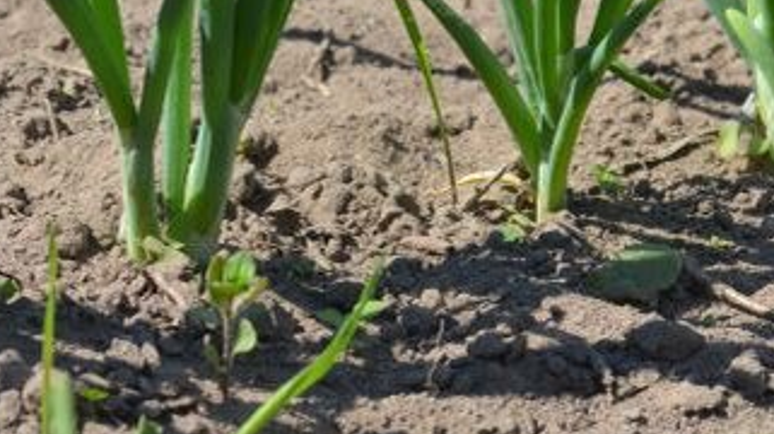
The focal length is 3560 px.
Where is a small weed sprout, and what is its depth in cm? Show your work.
Location: (230, 312)
Endpoints: (225, 396), (235, 251)
Size in the image = √((235 - 225)² + (396 - 251)²) = 145 px
Real size ≈ 4.5 cm
Depth = focal length × real size / size in the image = 3560 × 4.5 / 145 = 110.5 cm
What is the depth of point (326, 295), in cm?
117.8
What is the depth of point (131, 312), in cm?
114.7
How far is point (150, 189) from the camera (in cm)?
116.4
